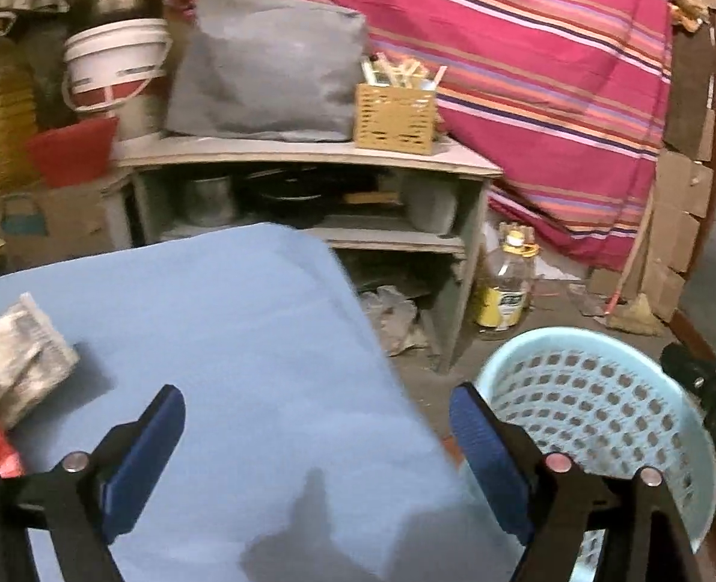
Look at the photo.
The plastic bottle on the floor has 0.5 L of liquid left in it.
**Let me know the depth of the blue-clothed table at (253, 344). Answer in a sentence.**
In camera coordinates, the blue-clothed table at (253, 344) has a depth of 30.2 centimeters.

**Compare the depth of point (127, 90) and the grey crumpled packet at (20, 356). Which is farther? Answer in a sentence.**
Checking point (127, 90) against the grey crumpled packet at (20, 356), the farther from the camera turns out to be point (127, 90).

**Where along the depth axis is point (67, 291), counting from the camera? Answer in a sentence.**
Looking through the camera, point (67, 291) is about 33.1 centimeters away.

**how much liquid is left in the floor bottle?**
0.5 L

**How far back from the lens is point (566, 219)? Answer in a sentence.**
The depth of point (566, 219) is 118.9 centimeters.

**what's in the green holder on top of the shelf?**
The holder is yellow; it has stick-like items in it.

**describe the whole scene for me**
A cluttered room is seen past two pairs of dark gripper fingers, with a blue-covered table in front and a perforated plastic basket to its right. Behind them is a worn shelf unit holding pots and other household items. A striped cloth hangs at the back, and a bottle and a broom are on the floor near it.

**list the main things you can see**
A blue-covered table, a light blue plastic basket, a wooden shelf unit, a striped cloth, a white bucket, a yellow basket, a plastic bottle and a broom.

